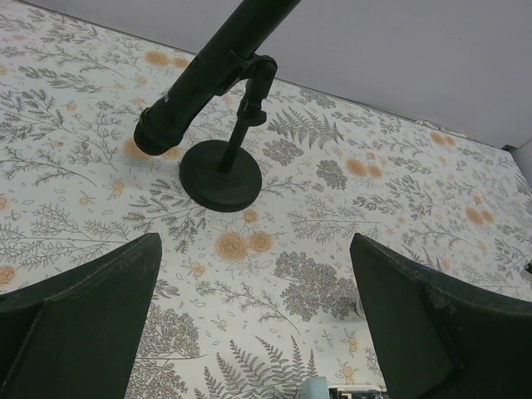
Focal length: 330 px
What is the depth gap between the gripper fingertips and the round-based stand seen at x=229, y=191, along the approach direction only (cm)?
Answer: 20.5
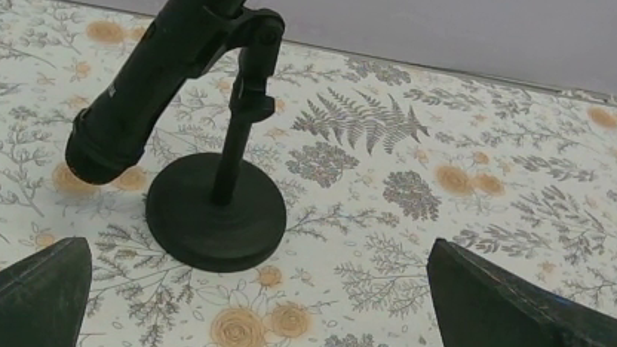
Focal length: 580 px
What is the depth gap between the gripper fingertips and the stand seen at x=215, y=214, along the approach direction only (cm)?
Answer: 19.2
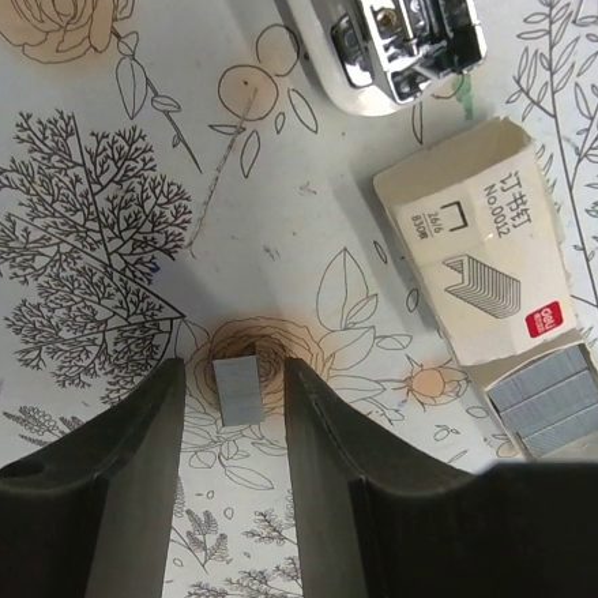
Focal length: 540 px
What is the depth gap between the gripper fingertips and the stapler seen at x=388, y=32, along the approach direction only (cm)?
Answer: 0.5
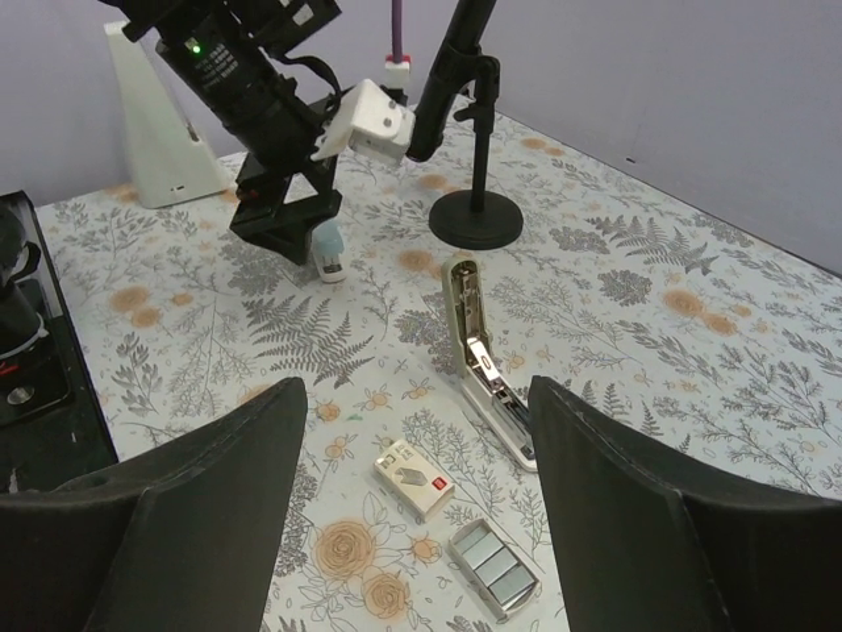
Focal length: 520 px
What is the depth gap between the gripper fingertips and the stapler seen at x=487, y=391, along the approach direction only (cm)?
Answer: 14.3
